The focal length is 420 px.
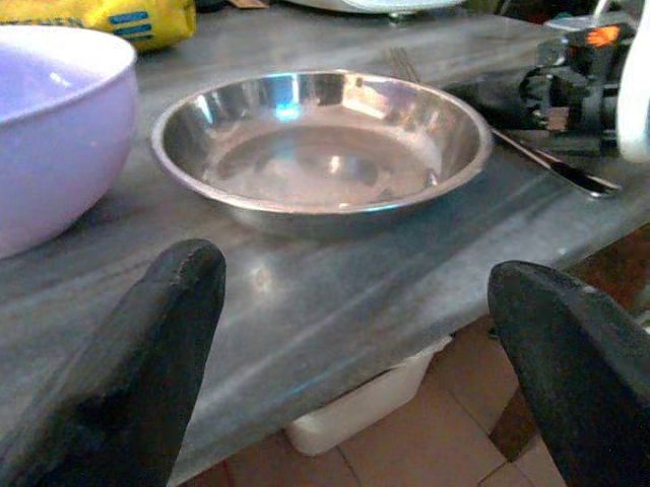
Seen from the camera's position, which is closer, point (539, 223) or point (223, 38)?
point (539, 223)

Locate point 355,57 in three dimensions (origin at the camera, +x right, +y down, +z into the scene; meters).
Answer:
(0.024, -0.175, 0.386)

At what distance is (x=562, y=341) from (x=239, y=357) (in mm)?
93

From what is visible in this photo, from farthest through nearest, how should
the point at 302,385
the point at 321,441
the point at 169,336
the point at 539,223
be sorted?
the point at 321,441
the point at 539,223
the point at 302,385
the point at 169,336

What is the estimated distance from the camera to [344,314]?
0.479 feet

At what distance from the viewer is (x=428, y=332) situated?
14.6cm

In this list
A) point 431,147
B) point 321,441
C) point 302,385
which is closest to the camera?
point 302,385

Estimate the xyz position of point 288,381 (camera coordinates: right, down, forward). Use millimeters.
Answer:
(-13, 43, 127)

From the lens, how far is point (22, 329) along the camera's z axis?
138 millimetres

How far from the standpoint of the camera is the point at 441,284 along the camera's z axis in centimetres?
15.8

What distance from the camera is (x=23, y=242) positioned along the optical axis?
5.74 inches

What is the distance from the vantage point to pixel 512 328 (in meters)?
0.091

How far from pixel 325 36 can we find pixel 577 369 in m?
0.456

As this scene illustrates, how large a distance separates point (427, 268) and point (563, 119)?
117mm

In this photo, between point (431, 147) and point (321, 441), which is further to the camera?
point (321, 441)

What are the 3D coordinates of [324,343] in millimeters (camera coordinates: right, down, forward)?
(-2, 33, 137)

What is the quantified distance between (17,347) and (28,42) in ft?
0.489

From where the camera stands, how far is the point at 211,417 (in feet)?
0.385

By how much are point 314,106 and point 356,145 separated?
0.131 ft

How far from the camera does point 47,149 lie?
0.125 meters

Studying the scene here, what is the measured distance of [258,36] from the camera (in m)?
0.445

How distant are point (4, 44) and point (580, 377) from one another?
0.258m

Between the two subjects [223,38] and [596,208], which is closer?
[596,208]
